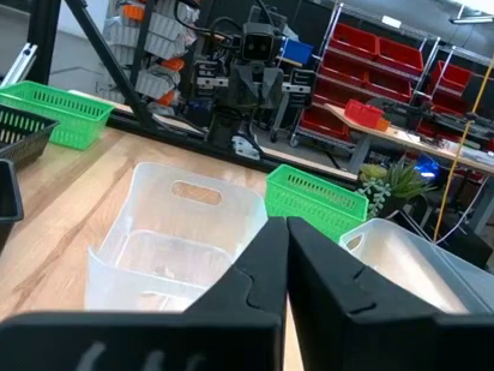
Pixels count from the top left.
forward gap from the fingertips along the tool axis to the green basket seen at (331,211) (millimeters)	376
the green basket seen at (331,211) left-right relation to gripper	right
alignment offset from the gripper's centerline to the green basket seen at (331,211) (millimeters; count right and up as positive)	106, -189
